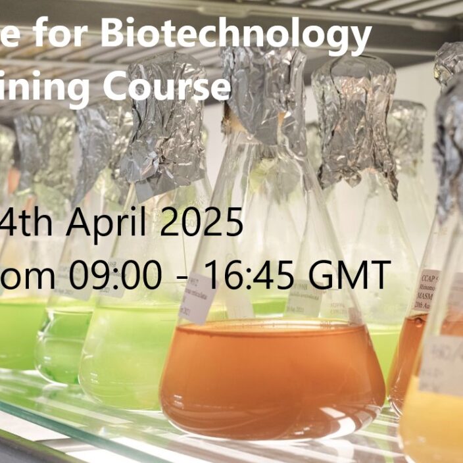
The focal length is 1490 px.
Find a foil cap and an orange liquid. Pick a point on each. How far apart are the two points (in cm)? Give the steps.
Foil cap: at (165, 128), depth ≈ 82.1 cm
Orange liquid: at (271, 380), depth ≈ 70.2 cm
Difference across the image ≈ 13.6 cm
Depth difference = 82.1 - 70.2 = 11.9 cm
Straight-line distance = √(difference across the image² + depth difference²) = √(13.6² + 11.9²) = 18.1 cm
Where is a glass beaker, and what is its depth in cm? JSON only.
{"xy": [235, 281], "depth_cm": 76.0}
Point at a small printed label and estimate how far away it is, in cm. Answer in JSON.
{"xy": [197, 298], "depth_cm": 75.3}
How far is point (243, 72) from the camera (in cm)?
74.7
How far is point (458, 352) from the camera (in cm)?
61.6
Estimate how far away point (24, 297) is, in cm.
105.3
